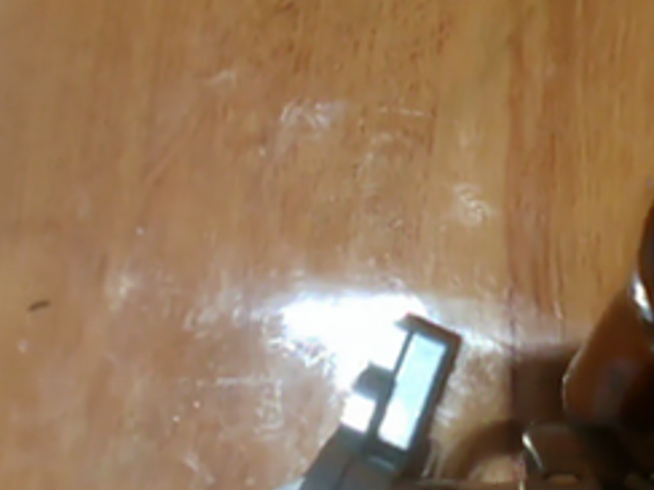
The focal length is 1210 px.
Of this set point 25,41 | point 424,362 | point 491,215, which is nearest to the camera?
point 424,362

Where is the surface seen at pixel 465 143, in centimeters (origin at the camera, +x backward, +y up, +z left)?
(-40.3, 3.4, -4.6)

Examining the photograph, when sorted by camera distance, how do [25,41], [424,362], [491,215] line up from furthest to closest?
[25,41] > [491,215] > [424,362]

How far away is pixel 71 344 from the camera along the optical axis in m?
0.420

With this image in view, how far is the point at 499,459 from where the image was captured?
39.6cm

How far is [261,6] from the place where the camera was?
0.416 meters

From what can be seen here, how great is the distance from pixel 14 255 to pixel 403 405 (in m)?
0.150

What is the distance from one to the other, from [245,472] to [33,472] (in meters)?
0.073

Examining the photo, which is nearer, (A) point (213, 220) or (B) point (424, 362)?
(B) point (424, 362)

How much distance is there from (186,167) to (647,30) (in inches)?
6.38

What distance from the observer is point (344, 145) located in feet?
1.342

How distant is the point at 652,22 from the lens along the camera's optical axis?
395mm

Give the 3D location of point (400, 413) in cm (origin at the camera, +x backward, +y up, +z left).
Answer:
(-36.7, -5.1, -2.2)

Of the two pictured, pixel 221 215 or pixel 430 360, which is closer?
pixel 430 360

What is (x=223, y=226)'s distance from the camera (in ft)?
1.359

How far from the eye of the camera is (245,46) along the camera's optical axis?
41.6 cm

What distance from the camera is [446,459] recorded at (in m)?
0.399

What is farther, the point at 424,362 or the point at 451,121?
the point at 451,121

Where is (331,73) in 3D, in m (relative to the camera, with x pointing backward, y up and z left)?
(-0.411, 0.059, -0.001)

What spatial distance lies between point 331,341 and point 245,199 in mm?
56

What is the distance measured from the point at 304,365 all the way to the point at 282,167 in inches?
2.65

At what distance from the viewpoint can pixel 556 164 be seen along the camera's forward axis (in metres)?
0.398

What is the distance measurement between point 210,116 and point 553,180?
0.390 ft
